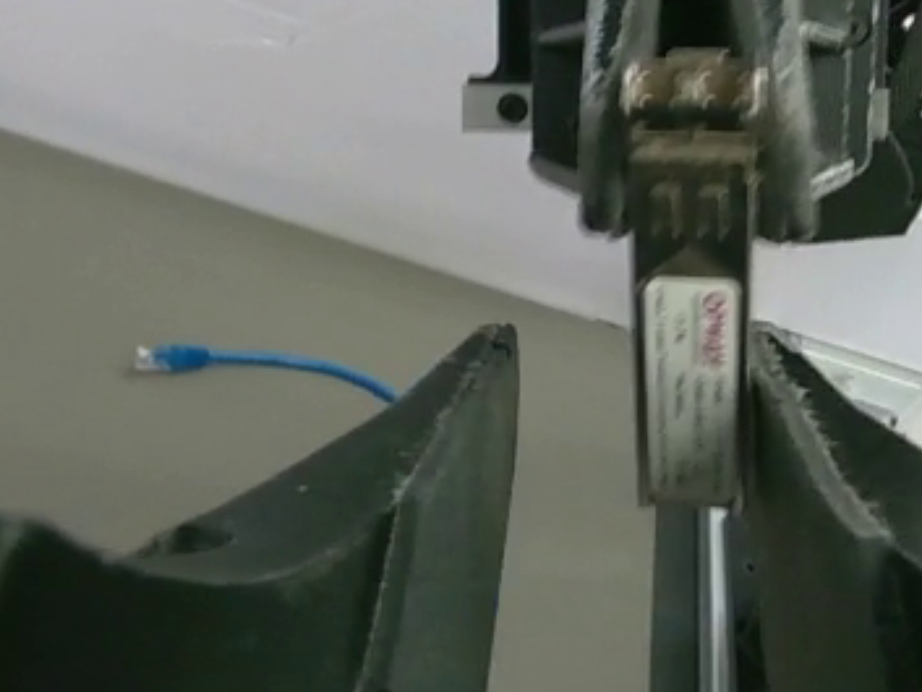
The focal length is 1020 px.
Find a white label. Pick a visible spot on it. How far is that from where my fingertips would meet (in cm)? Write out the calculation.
Where the fingertips would meet: pixel (623, 347), depth ~ 14.9 cm
White label: pixel (693, 317), depth ~ 11.5 cm
Ahead = object depth - fingertip depth = 11.5 - 14.9 = -3.4 cm
Right of the fingertips ~ 0.8 cm
Down from the fingertips ~ -0.8 cm
Distance = sqrt(ahead**2 + right**2 + down**2) = sqrt((-3.4)**2 + 0.8**2 + (-0.8)**2) = 3.6 cm
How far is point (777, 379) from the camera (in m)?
0.118
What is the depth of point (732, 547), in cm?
68.2
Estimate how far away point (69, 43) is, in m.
0.764
